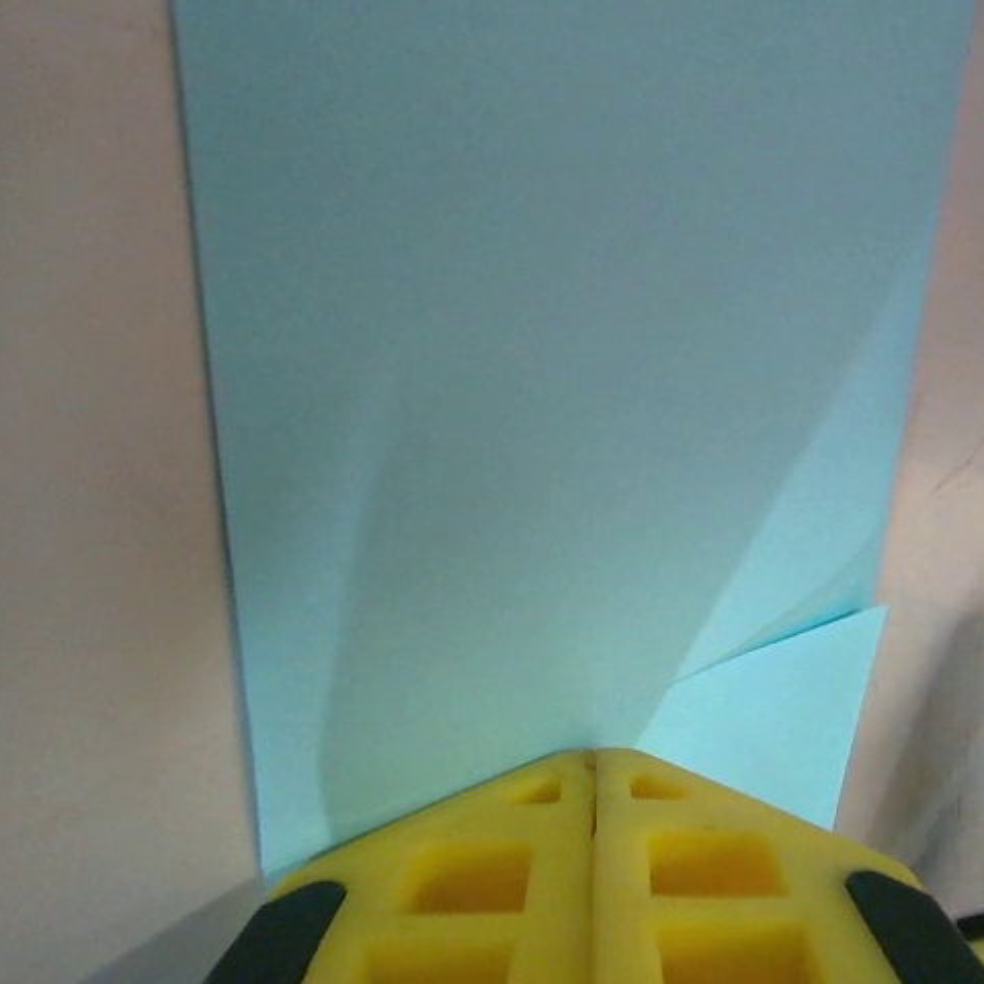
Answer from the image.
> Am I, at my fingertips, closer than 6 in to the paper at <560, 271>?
yes
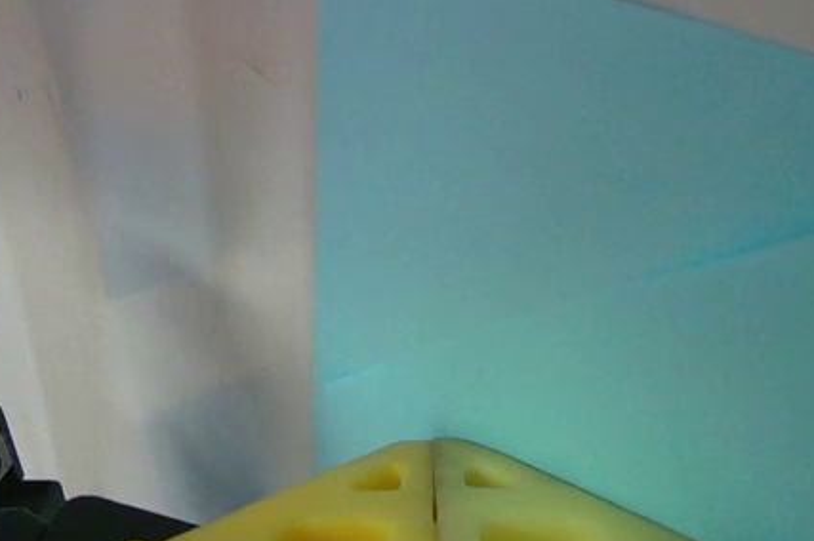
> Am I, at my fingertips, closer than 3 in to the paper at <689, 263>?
yes
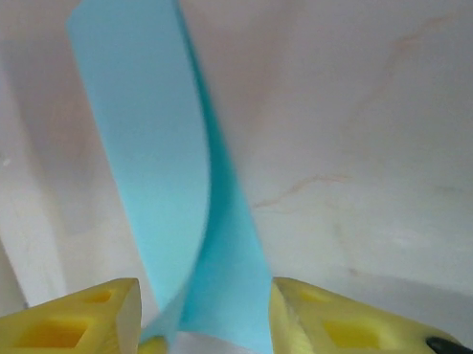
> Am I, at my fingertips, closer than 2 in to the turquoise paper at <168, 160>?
no
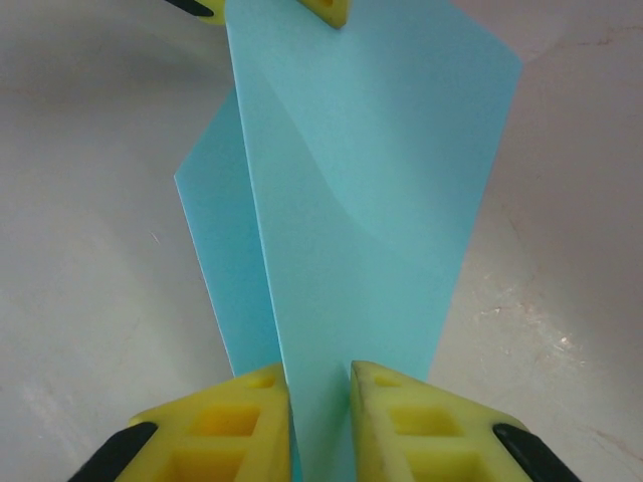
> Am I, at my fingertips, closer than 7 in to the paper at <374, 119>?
yes
